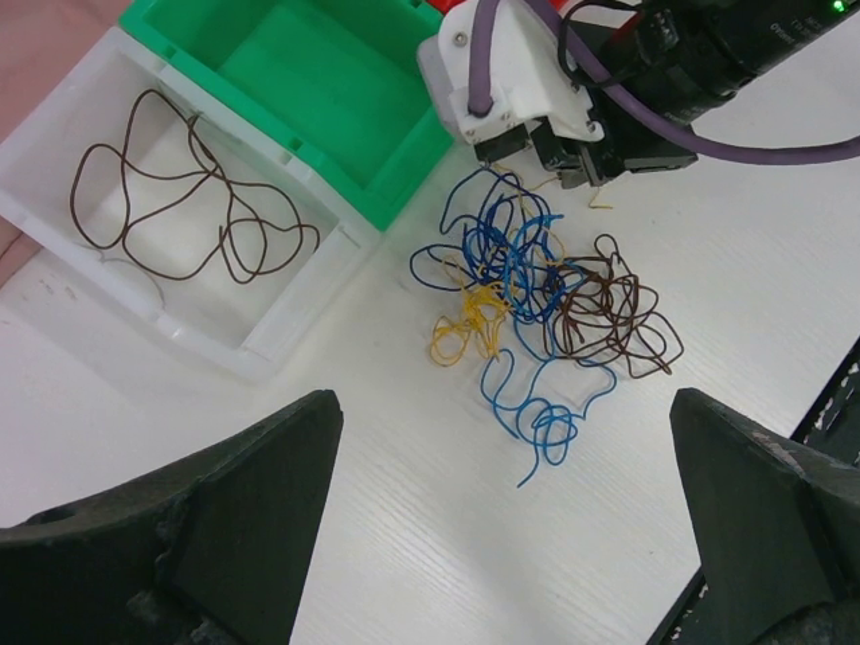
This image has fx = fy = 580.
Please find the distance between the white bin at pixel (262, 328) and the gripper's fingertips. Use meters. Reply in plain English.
Straight-line range from the fingertips to the white bin at pixel (262, 328): 0.248 meters.

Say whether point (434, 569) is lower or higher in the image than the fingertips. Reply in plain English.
In the image, point (434, 569) appears lower than the fingertips.

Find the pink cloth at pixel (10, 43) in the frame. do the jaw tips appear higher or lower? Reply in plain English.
The jaw tips are lower in the frame.

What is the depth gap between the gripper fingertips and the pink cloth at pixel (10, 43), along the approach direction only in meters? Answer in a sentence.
For the fingertips to be even with the pink cloth at pixel (10, 43), the arm must advance 0.303 meters.

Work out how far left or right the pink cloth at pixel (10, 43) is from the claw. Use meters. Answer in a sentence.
The horizontal offset in the image from the tool tip to the pink cloth at pixel (10, 43) is 0.325 meters left.

